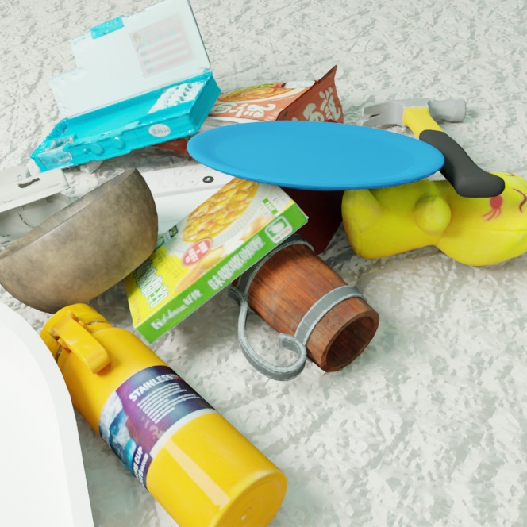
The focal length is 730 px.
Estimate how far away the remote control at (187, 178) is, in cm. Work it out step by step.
Opposite edges: (149, 188), (232, 177)
True span across the line of sight ~ 9.6 cm
Apparent span = sqrt((232 - 149)**2 + (188 - 177)**2) = 84 px
Depth = focal length * true span / apparent span = 730 * 9.6 / 84 = 83.4 cm
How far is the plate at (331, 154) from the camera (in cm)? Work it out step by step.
Opposite edges: (187, 148), (444, 162)
True span across the line of sight ~ 23.1 cm
Apparent span = sqrt((444 - 187)**2 + (162 - 148)**2) = 257 px
Depth = focal length * true span / apparent span = 730 * 23.1 / 257 = 65.6 cm
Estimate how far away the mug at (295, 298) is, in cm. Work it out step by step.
Opposite edges: (259, 260), (348, 364)
True span across the line of sight ~ 11.8 cm
Apparent span = sqrt((348 - 259)**2 + (364 - 260)**2) = 137 px
Depth = focal length * true span / apparent span = 730 * 11.8 / 137 = 62.9 cm
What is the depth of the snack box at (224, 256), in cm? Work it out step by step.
Opposite edges: (129, 311), (282, 189)
True span across the line of sight ~ 17.5 cm
Apparent span = sqrt((282 - 129)**2 + (311 - 189)**2) = 196 px
Depth = focal length * true span / apparent span = 730 * 17.5 / 196 = 65.2 cm
